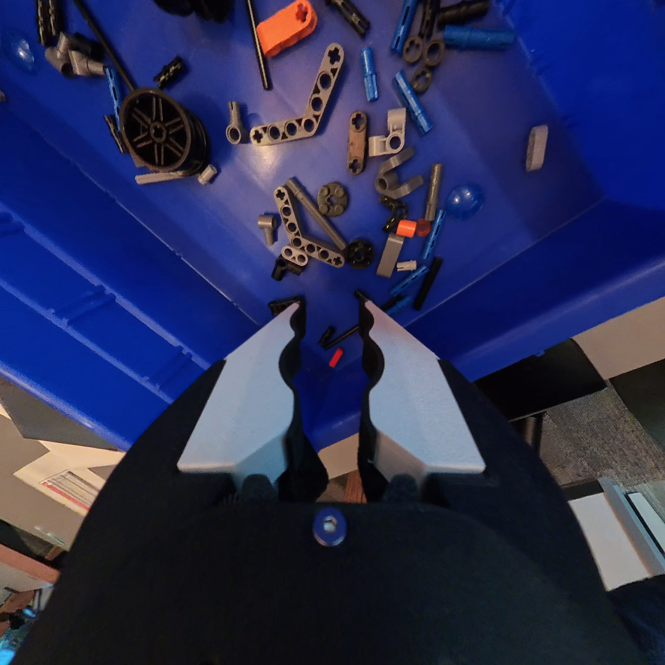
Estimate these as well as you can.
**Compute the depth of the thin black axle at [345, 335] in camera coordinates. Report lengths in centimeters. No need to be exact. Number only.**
19

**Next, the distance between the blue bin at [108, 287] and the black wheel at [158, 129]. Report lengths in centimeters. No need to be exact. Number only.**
8

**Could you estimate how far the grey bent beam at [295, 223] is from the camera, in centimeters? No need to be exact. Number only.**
15

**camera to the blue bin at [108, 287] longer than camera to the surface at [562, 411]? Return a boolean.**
False

